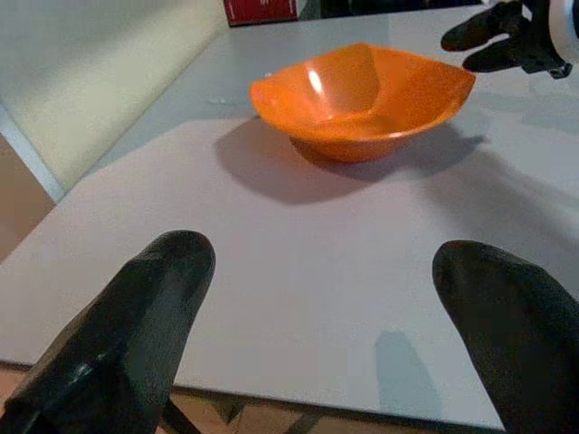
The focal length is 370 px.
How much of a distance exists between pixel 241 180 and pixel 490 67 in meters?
0.238

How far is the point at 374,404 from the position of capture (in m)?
0.189

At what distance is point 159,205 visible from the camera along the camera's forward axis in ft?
1.120

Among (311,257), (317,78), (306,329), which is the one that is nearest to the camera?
(306,329)

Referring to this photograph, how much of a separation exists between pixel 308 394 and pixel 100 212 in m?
0.259

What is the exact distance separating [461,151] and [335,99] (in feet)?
0.490

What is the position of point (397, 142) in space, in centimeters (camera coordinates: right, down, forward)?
(8.4, -6.0, 29.6)

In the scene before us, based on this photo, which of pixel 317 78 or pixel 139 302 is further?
pixel 317 78

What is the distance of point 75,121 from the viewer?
0.404 metres

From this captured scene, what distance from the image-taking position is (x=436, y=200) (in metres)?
0.290

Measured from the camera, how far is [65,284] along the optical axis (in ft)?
0.928

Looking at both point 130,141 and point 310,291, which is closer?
point 310,291

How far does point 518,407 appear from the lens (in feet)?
0.225

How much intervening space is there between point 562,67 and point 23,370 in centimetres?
43.1

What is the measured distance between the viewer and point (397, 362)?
0.203 metres

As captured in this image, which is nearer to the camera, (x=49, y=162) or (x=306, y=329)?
(x=306, y=329)

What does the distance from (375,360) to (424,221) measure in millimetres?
116

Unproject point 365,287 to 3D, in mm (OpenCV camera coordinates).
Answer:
(48, 47, 241)

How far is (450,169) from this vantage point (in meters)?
0.315

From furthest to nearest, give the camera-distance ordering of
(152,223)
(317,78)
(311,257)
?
(317,78) → (152,223) → (311,257)

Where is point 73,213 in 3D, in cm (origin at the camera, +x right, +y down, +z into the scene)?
(-20.9, -0.3, 34.9)

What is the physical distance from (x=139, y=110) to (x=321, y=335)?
430 millimetres

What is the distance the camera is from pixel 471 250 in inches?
3.43
